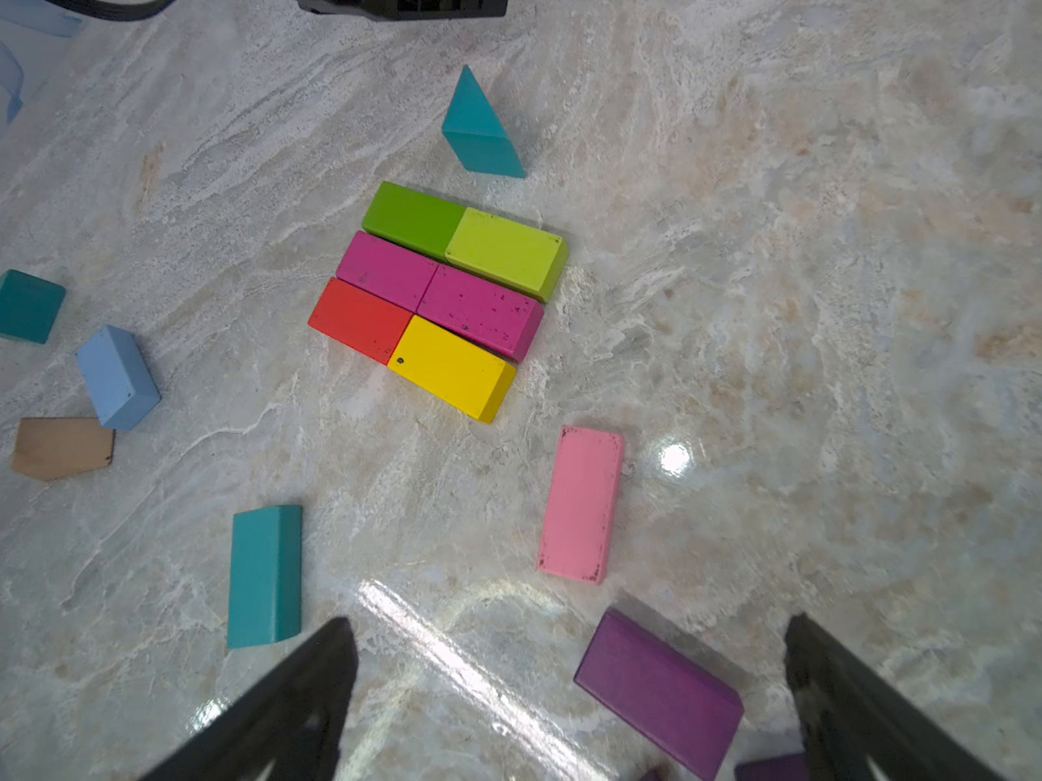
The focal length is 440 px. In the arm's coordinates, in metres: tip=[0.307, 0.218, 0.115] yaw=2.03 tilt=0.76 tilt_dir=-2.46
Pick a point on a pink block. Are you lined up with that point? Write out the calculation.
Pink block: at (576, 519)
Where the gripper would land, going straight down: (626, 581)
Error right in the picture: about -0.020 m
Error up in the picture: about 0.025 m
Picture right, in the arm's axes = (cos(yaw), sin(yaw)) = (cos(2.03), sin(2.03)) = (-0.443, 0.896)
Picture up, in the arm's axes = (-sin(yaw), cos(yaw)) = (-0.896, -0.443)
Move = error right * picture right + error up * picture up = -0.020 * (-0.443, 0.896) + 0.025 * (-0.896, -0.443) = (-0.014, -0.029) m
Goal = tip + move = (0.307, 0.218) + (-0.014, -0.029) = (0.293, 0.189) m
Length of the move = sqrt((-0.014)^2 + (-0.029)^2) = 0.032 m
Lined up (within 0.02 m)? 0.032 >= 0.02, so no
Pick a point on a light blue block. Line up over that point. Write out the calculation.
Light blue block: at (124, 394)
Where the gripper would land, going straight down: (626, 581)
Error right in the picture: about -0.297 m
Error up in the picture: about 0.089 m
Picture right, in the arm's axes = (cos(yaw), sin(yaw)) = (cos(2.03), sin(2.03)) = (-0.443, 0.896)
Picture up, in the arm's axes = (-sin(yaw), cos(yaw)) = (-0.896, -0.443)
Move = error right * picture right + error up * picture up = -0.297 * (-0.443, 0.896) + 0.089 * (-0.896, -0.443) = (0.052, -0.306) m
Goal = tip + move = (0.307, 0.218) + (0.052, -0.306) = (0.359, -0.088) m
Length of the move = sqrt(0.052^2 + (-0.306)^2) = 0.310 m
Lined up to begin with (within 0.02 m)? 0.310 >= 0.02, so no
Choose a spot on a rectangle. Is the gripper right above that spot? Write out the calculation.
Rectangle: at (450, 367)
Where the gripper would land, going straight down: (626, 581)
Error right in the picture: about -0.085 m
Error up in the picture: about 0.092 m
Picture right, in the arm's axes = (cos(yaw), sin(yaw)) = (cos(2.03), sin(2.03)) = (-0.443, 0.896)
Picture up, in the arm's axes = (-sin(yaw), cos(yaw)) = (-0.896, -0.443)
Move = error right * picture right + error up * picture up = -0.085 * (-0.443, 0.896) + 0.092 * (-0.896, -0.443) = (-0.045, -0.117) m
Goal = tip + move = (0.307, 0.218) + (-0.045, -0.117) = (0.262, 0.101) m
Length of the move = sqrt((-0.045)^2 + (-0.117)^2) = 0.125 m
Lined up (within 0.02 m)? 0.125 >= 0.02, so no
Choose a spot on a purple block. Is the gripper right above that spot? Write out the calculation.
Purple block: at (645, 681)
Where the gripper would land, going straight down: (626, 581)
Error right in the picture: about 0.008 m
Error up in the picture: about -0.033 m
Picture right, in the arm's axes = (cos(yaw), sin(yaw)) = (cos(2.03), sin(2.03)) = (-0.443, 0.896)
Picture up, in the arm's axes = (-sin(yaw), cos(yaw)) = (-0.896, -0.443)
Move = error right * picture right + error up * picture up = 0.008 * (-0.443, 0.896) + (-0.033) * (-0.896, -0.443) = (0.026, 0.022) m
Goal = tip + move = (0.307, 0.218) + (0.026, 0.022) = (0.333, 0.240) m
Length of the move = sqrt(0.026^2 + 0.022^2) = 0.034 m
Lined up (within 0.02 m)? 0.034 >= 0.02, so no
